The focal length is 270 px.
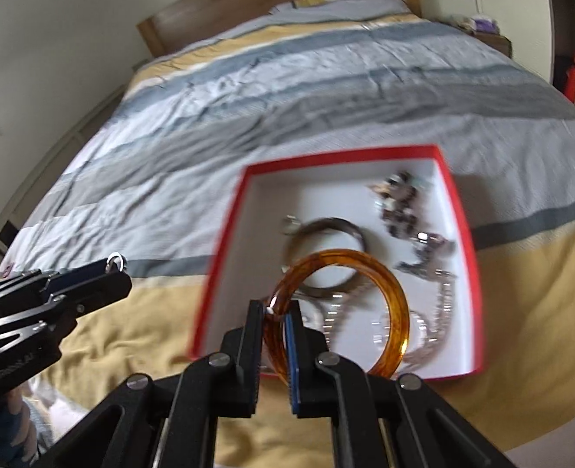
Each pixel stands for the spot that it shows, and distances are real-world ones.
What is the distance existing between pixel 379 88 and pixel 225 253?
1.308ft

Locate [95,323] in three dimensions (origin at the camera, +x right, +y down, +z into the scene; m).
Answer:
(-0.233, 0.110, 0.251)

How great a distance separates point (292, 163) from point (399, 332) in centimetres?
20.6

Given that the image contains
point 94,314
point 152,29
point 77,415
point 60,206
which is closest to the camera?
point 77,415

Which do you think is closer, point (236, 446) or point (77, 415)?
point (236, 446)

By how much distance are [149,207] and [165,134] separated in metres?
0.290

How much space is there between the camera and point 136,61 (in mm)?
1537

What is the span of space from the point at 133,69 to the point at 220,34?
3.180 ft

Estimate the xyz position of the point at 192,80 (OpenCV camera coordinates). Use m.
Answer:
(-0.386, -0.642, 0.929)

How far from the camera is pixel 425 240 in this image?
0.664 feet

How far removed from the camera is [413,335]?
17.2 centimetres

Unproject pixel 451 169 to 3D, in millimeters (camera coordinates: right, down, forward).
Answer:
(179, -70, 245)

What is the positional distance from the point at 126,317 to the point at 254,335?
232mm

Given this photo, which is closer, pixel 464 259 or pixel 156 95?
pixel 464 259

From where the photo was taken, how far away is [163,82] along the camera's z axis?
1108 mm

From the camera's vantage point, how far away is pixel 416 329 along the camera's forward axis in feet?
0.569

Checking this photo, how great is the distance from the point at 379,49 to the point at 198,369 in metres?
0.808

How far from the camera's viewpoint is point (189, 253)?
286mm

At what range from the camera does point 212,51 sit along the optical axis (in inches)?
44.57

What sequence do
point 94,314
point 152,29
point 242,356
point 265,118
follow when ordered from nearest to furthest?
point 242,356, point 94,314, point 265,118, point 152,29

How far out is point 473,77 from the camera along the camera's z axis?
380mm

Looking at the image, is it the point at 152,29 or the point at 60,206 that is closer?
the point at 60,206

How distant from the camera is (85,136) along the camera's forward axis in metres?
1.409
